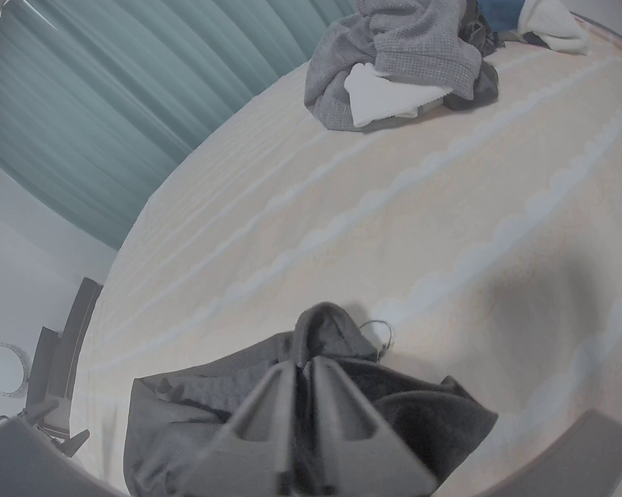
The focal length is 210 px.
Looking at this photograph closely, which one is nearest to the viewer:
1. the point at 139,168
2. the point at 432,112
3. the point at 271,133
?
the point at 432,112

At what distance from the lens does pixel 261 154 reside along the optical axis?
1.050 ft

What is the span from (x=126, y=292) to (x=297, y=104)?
0.600 meters

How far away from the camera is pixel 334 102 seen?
209 mm

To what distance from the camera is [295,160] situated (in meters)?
0.239

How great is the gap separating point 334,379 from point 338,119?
241 millimetres

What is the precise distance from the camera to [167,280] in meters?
0.276

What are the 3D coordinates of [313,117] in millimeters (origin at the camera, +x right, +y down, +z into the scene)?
(5, -204, 293)

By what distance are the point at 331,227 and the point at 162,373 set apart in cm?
22.0

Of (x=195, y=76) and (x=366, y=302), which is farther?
(x=195, y=76)

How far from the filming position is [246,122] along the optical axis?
22.12 inches

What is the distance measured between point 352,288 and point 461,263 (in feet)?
0.203

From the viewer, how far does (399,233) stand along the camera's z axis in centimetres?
12.4

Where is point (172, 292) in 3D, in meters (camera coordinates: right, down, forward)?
(-0.187, 0.060, 0.245)

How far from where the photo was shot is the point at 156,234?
466mm

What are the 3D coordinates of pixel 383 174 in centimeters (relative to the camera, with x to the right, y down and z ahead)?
(5.7, -5.8, 15.6)

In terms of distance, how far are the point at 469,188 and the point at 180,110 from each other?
1.572 m

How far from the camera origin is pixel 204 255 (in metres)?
0.244

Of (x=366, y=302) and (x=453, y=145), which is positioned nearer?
(x=366, y=302)

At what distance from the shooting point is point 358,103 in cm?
18.0

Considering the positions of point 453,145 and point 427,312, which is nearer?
point 427,312

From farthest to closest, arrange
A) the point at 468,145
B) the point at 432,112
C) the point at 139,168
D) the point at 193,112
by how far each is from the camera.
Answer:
1. the point at 139,168
2. the point at 193,112
3. the point at 432,112
4. the point at 468,145

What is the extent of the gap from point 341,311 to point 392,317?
0.027 metres
